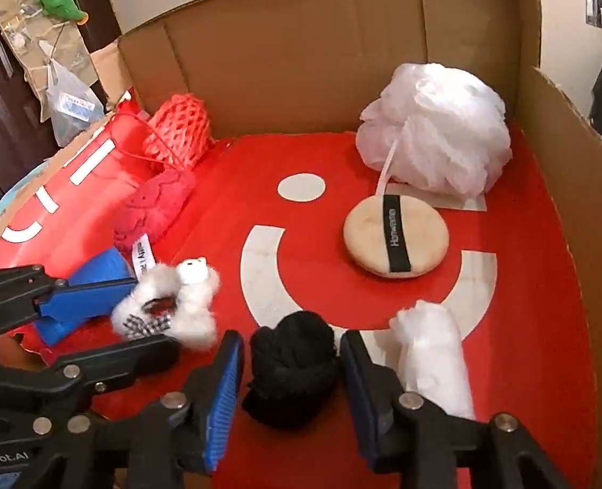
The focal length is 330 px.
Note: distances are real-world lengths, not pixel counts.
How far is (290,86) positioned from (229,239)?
0.137 m

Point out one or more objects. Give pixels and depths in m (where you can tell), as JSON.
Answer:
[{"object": "white mesh bath pouf", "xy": [437, 129]}, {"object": "red box floor", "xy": [531, 314], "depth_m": 0.115}, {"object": "round beige powder puff", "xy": [397, 236], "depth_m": 0.151}, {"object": "cardboard wall", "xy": [317, 62], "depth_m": 0.219}, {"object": "white fibre wad", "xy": [434, 351], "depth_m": 0.102}, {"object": "black yarn ball", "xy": [292, 367], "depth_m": 0.102}]

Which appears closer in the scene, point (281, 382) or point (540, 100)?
point (281, 382)

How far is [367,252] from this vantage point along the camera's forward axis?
0.150 m

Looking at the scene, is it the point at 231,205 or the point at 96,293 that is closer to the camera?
the point at 96,293

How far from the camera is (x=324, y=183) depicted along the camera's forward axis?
213 millimetres

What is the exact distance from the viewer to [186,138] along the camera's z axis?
0.820 ft

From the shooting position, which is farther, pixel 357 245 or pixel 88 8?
pixel 88 8

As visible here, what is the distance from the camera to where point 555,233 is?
0.121 meters

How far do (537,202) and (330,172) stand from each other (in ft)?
0.444

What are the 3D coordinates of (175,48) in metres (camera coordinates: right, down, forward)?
(-0.108, -0.174, 0.237)

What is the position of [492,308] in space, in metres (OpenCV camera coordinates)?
(0.086, 0.028, 0.127)

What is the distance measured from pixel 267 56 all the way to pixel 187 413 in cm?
24.4

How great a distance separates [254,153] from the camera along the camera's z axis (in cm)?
25.9

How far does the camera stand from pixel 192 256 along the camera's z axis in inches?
7.25

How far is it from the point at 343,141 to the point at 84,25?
1304mm

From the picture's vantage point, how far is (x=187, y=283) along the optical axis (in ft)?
0.479

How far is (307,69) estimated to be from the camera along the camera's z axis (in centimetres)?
22.5
